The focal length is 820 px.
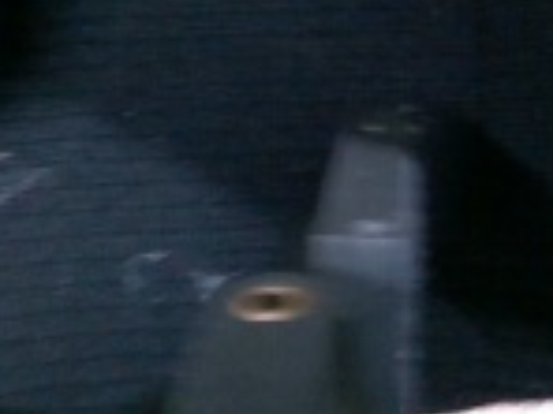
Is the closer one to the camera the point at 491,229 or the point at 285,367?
the point at 285,367

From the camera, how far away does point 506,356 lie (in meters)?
0.098

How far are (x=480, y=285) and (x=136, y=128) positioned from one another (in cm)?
4.8

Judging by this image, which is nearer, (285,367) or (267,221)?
(285,367)

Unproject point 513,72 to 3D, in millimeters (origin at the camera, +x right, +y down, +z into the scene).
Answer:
(29, -17, 96)

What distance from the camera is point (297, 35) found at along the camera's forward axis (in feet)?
0.344

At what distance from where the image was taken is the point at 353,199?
0.079 metres

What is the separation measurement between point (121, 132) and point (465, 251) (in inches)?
1.81

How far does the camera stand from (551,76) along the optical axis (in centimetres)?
9.3

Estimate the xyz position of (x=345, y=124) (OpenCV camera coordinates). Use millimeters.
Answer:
(9, -11, 103)

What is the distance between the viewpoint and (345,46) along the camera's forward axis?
0.104m

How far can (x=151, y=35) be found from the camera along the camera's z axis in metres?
0.108

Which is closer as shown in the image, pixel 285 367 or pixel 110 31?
pixel 285 367

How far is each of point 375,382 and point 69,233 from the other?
0.157 feet

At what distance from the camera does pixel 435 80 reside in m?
0.102

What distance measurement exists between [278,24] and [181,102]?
0.052ft

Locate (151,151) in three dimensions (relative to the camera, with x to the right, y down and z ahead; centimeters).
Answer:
(-1.5, -0.7, 10.7)

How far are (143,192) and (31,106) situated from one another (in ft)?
0.060

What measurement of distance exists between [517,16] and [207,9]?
4.0 centimetres

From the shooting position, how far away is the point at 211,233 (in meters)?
0.105

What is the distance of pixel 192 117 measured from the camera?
0.107m
